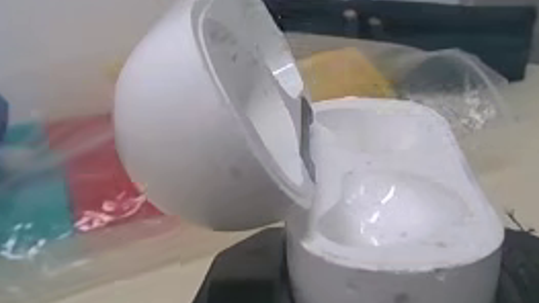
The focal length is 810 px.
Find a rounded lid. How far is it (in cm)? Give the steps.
Pixel: (214, 111)
Endpoints: (168, 11), (255, 228)
Span in pixels = √((255 - 168)² + (228 - 11)²) = 234 px
True span ≈ 2.2 cm
Distance from the camera = focal length · true span / span in pixels = 810 · 2.2 / 234 = 7.6 cm
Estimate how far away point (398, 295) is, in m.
0.070
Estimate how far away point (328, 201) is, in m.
0.076
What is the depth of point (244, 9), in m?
0.089
